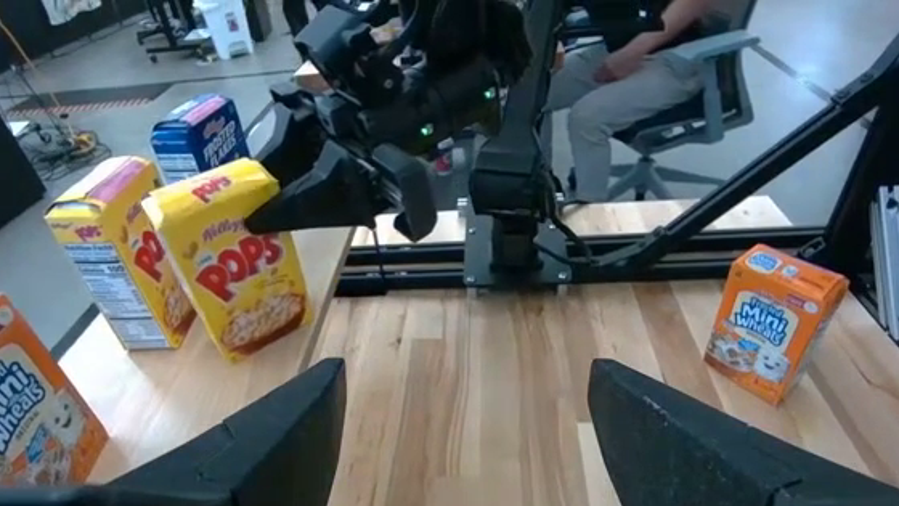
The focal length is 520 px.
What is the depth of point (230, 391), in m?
0.353
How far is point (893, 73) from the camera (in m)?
0.455
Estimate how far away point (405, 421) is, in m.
0.500
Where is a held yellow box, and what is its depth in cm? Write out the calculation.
Location: (240, 264)
Edge pixels: (200, 175), (277, 338)
Apparent size = sqrt((277 - 200)^2 + (338 - 175)^2) = 180 px
True size: about 12.7 cm
Distance from the camera = focal length * true size / apparent size = 520 * 12.7 / 180 = 36.7 cm
